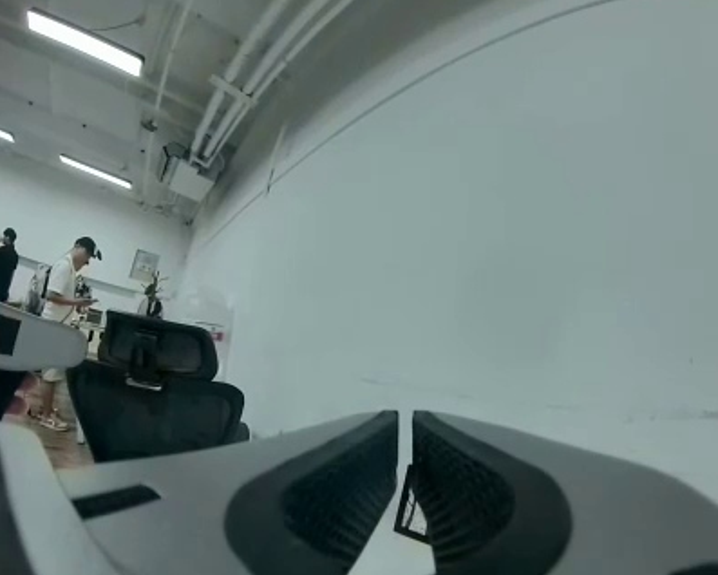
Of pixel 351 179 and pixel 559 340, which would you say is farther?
pixel 351 179

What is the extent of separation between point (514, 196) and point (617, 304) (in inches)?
12.42

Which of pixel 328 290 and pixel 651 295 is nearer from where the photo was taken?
pixel 651 295

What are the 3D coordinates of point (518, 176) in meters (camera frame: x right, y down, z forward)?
(0.357, -0.254, 0.522)

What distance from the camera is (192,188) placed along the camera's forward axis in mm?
3715

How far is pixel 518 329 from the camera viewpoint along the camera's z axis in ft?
1.499

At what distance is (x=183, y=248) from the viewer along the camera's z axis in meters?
5.600

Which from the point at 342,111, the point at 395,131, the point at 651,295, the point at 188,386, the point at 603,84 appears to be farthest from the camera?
the point at 342,111

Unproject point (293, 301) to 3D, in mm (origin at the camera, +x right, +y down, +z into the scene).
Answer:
(-277, 58, 1160)

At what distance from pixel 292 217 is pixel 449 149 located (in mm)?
954

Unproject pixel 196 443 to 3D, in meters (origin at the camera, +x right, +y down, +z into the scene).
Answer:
(-0.506, 0.473, 0.730)

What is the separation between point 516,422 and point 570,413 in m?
0.099

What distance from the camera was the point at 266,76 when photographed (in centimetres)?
163.9

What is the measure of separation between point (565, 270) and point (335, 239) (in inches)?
31.20

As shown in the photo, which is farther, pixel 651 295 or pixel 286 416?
pixel 286 416

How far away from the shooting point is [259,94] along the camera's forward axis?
1813 millimetres

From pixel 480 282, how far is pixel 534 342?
0.171 m

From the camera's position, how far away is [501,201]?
54.1cm

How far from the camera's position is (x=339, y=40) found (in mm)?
2043

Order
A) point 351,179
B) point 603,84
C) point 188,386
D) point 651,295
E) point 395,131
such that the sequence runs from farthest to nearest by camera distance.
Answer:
point 351,179
point 395,131
point 188,386
point 603,84
point 651,295

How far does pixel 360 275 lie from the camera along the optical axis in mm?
857

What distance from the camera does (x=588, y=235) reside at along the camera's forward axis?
38.6 centimetres

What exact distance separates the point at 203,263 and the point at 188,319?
77.22 inches
